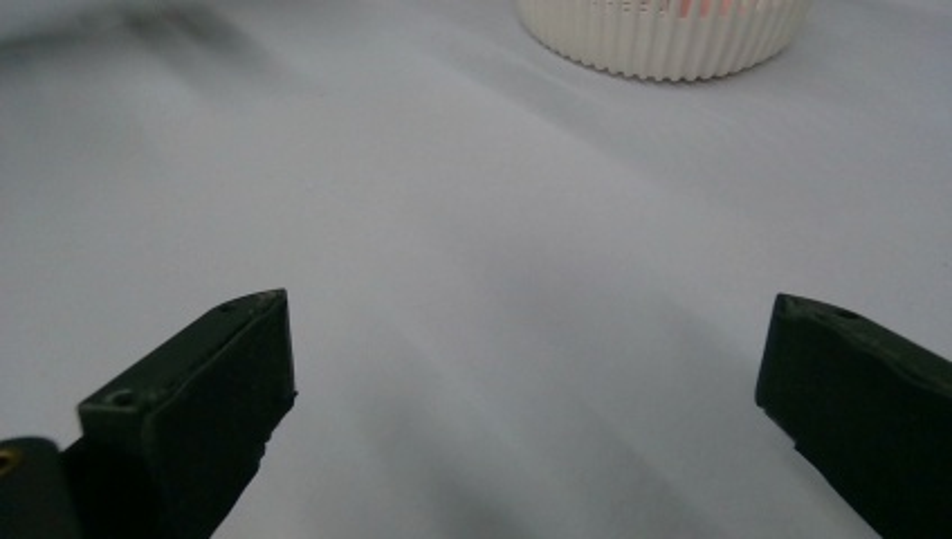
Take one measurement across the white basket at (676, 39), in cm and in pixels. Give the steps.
Physical size ≈ 11.4 cm
Edge pixels: (542, 40), (789, 40)
Size in pixels = 789 - 542 = 247 px
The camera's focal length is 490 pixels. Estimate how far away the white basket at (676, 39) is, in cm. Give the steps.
Distance = focal length × physical size / size in pixels = 490 × 11.4 / 247 = 22.6 cm
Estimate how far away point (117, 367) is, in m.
0.156
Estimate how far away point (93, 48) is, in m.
0.315
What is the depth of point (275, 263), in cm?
17.9
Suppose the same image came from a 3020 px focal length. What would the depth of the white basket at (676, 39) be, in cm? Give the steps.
Distance = focal length × physical size / size in pixels = 3020 × 11.4 / 247 = 139.4 cm
